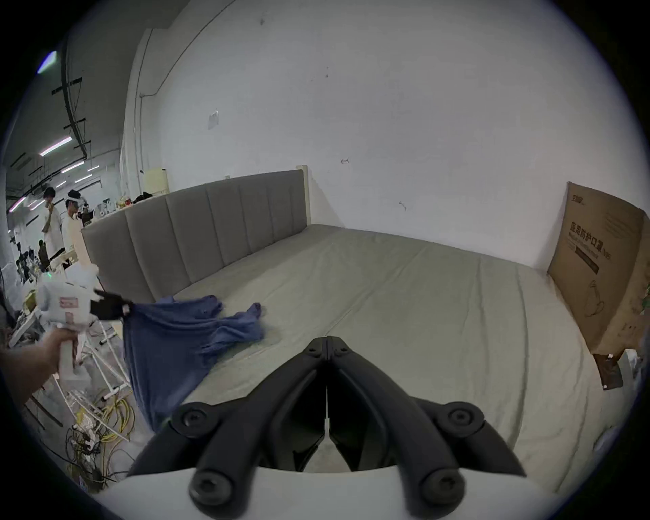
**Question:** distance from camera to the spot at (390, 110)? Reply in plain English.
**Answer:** 72.6 cm, roughly.

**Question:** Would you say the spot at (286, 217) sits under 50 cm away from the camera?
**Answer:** no

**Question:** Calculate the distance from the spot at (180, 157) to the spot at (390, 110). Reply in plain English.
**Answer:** I'd say 261.0 cm.

